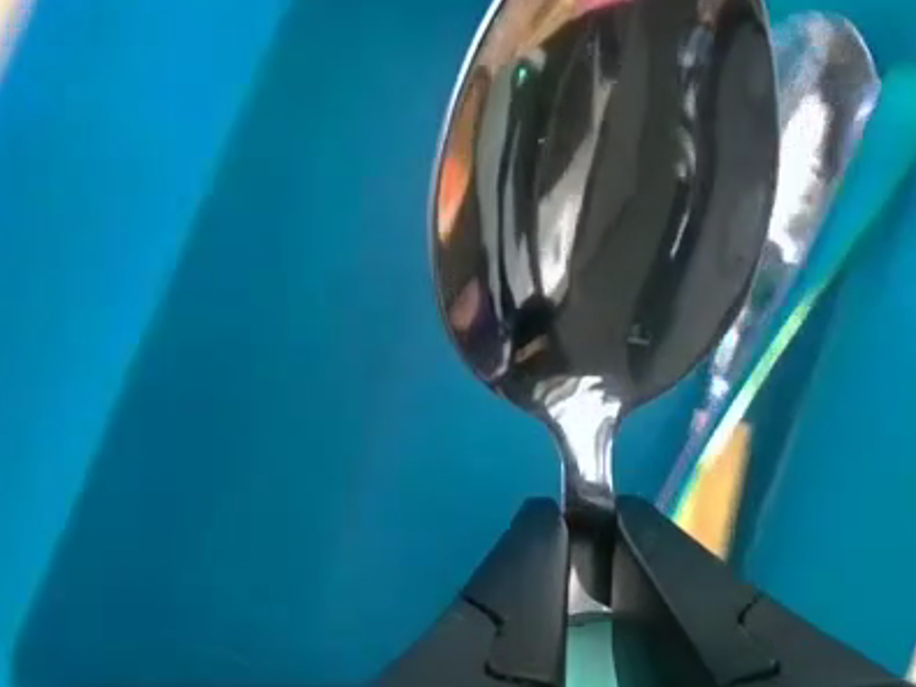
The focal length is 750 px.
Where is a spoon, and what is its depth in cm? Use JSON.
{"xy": [606, 172], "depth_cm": 9.3}
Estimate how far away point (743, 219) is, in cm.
10.1
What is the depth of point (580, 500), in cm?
10.0
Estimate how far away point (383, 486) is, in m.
0.192
